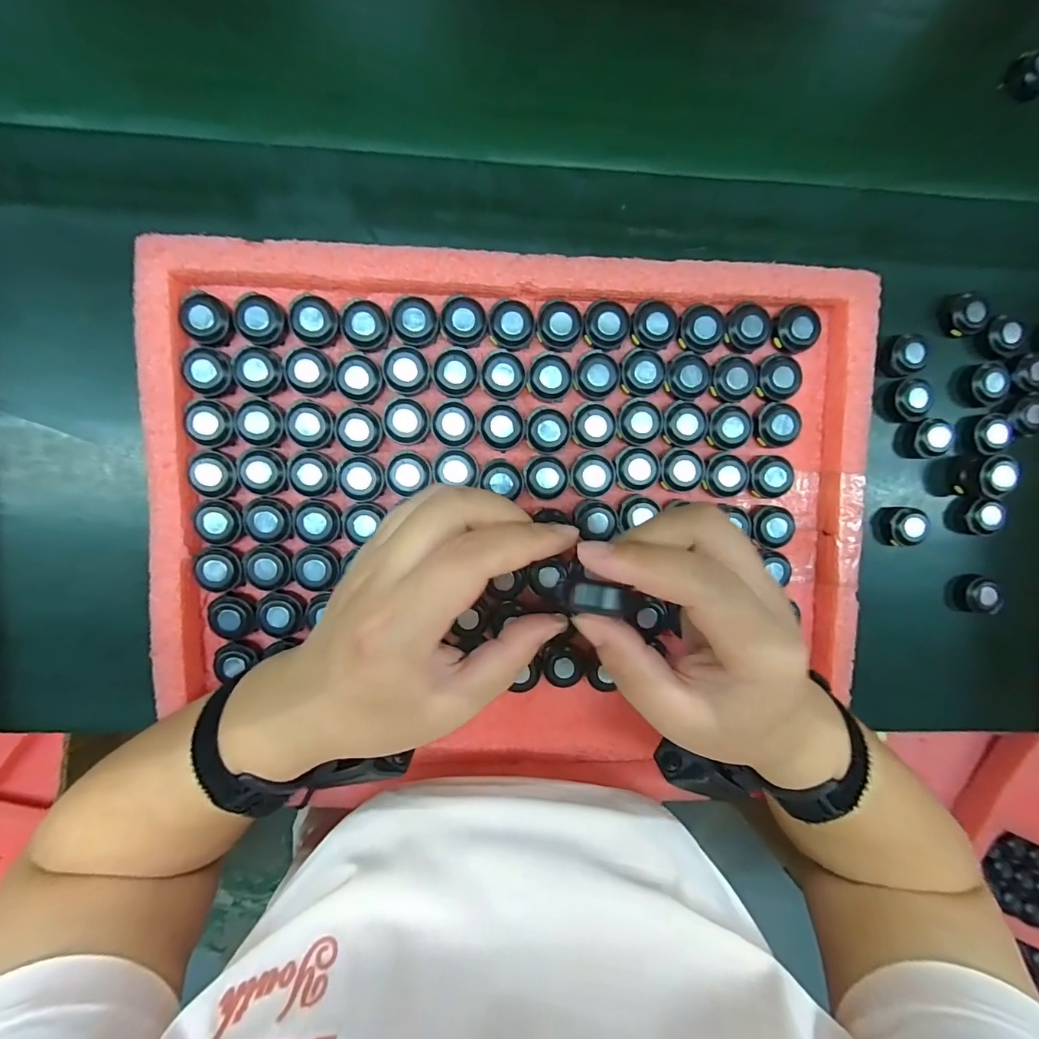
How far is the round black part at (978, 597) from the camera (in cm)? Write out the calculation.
Edges: (946, 588), (1004, 600)
Real size: about 4.5 cm
Size in the image = sqrt((1004 - 946)^2 + (600 - 588)^2) = 59 px
Focal length: about 450 px
Depth = focal length * real size / size in the image = 450 * 4.5 / 59 = 34.3 cm
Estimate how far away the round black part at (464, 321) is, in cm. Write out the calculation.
Edges: (464, 296), (464, 346)
Real size: about 3.1 cm
Size in the image = 346 - 296 = 50 px
Depth = focal length * real size / size in the image = 450 * 3.1 / 50 = 27.9 cm
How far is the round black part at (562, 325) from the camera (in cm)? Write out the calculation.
Edges: (560, 300), (560, 350)
Real size: about 3.2 cm
Size in the image = 350 - 300 = 50 px
Depth = focal length * real size / size in the image = 450 * 3.2 / 50 = 28.8 cm
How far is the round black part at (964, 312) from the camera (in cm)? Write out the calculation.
Edges: (939, 315), (990, 315)
Real size: about 3.7 cm
Size in the image = 990 - 939 = 51 px
Depth = focal length * real size / size in the image = 450 * 3.7 / 51 = 32.6 cm
